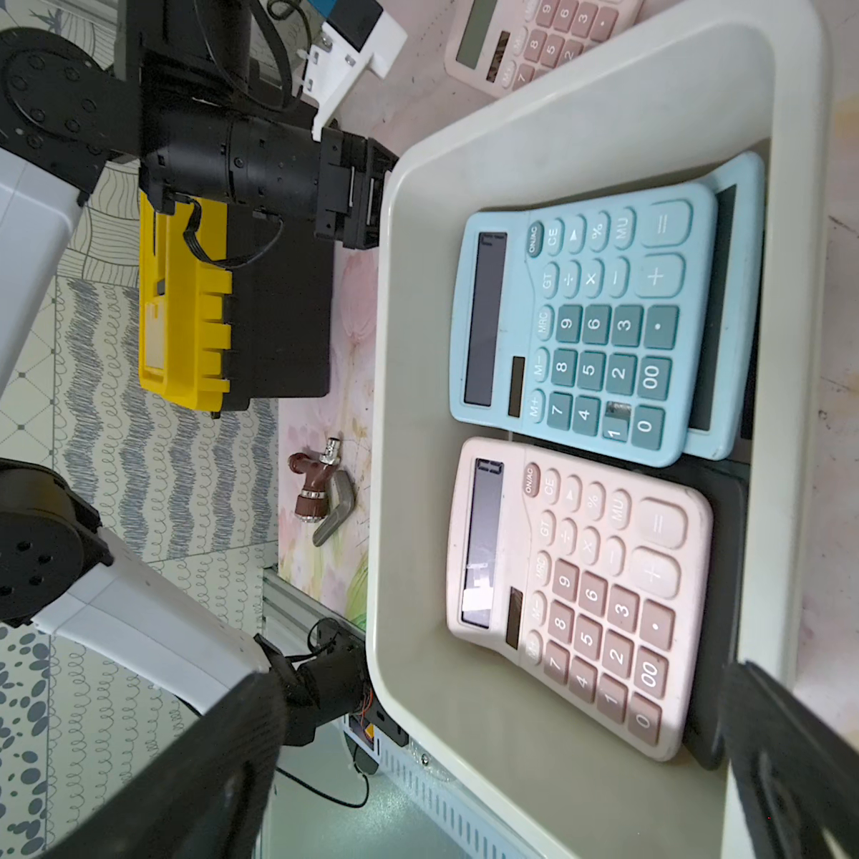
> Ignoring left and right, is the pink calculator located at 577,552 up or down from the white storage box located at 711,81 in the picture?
down
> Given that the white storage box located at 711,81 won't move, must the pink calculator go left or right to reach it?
right
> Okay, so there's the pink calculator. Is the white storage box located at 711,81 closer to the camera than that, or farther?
closer
